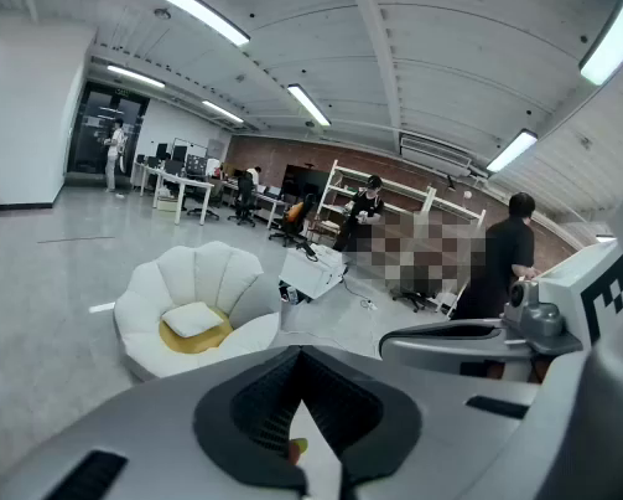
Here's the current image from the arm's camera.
Q: Need depth of the pillow from the camera.
A: 0.75 m
